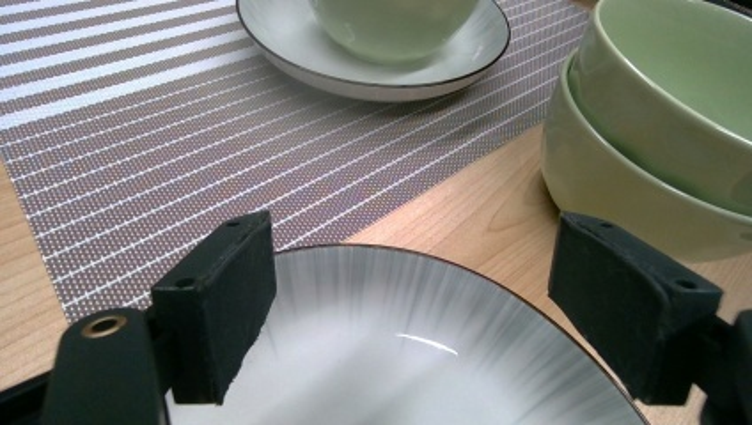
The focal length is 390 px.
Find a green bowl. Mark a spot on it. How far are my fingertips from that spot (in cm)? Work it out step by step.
Where the fingertips would meet: pixel (412, 236), depth ≈ 11.2 cm
Green bowl: pixel (602, 188), depth ≈ 15.6 cm
Forward = object depth - fingertip depth = 15.6 - 11.2 = 4.4 cm
Right of the fingertips ≈ 8.2 cm
Down from the fingertips ≈ -1.7 cm
Distance = sqrt(forward^2 + right^2 + down^2) = sqrt(4.4^2 + 8.2^2 + (-1.7)^2) = 9.5 cm
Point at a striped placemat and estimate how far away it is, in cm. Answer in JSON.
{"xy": [165, 137], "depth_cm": 20.4}
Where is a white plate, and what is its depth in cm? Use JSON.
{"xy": [297, 45], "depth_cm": 25.7}
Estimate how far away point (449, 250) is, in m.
0.184
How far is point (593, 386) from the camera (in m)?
0.117
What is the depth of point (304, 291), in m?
0.133
